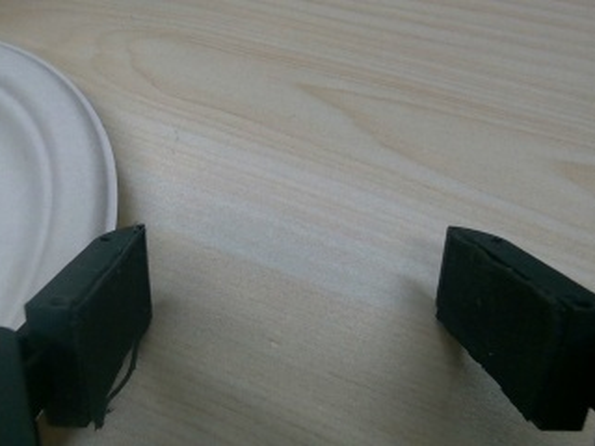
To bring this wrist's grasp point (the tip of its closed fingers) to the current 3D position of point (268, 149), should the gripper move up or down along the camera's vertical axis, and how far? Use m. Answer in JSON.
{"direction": "up", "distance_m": 0.032}

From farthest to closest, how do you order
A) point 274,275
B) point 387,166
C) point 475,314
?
point 387,166 > point 274,275 > point 475,314

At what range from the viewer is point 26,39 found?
0.148 meters

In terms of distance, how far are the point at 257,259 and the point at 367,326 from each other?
0.034 metres

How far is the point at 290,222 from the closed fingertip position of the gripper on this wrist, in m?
0.010

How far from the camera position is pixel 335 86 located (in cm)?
14.7

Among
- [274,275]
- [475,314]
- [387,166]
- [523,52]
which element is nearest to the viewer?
[475,314]

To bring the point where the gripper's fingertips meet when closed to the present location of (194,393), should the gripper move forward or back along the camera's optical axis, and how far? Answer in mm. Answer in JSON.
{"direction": "back", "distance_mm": 20}

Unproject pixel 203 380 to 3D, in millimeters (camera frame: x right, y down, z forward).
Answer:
(-23, 38, 95)

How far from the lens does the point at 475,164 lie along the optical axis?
5.27 inches

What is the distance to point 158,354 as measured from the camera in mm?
97

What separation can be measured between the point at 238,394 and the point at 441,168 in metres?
0.091

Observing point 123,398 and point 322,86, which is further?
point 322,86

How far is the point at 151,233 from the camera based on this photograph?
11.3cm

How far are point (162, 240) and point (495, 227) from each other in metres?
0.096

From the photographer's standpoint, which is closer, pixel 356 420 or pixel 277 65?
pixel 356 420

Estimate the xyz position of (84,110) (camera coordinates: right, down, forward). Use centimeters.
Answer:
(-6.8, -3.6, 12.2)

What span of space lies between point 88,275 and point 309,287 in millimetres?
59

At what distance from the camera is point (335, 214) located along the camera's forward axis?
120 mm

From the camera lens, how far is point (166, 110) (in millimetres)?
136

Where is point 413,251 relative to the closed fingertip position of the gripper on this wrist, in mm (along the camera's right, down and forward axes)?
(35, 0, 4)

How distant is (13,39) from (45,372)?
0.151 metres

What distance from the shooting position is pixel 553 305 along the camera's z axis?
65 mm

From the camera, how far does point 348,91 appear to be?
146 millimetres

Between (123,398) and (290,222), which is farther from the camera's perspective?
(290,222)

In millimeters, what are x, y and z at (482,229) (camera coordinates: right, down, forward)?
(53, 2, 122)

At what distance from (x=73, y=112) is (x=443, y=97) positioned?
0.409 ft
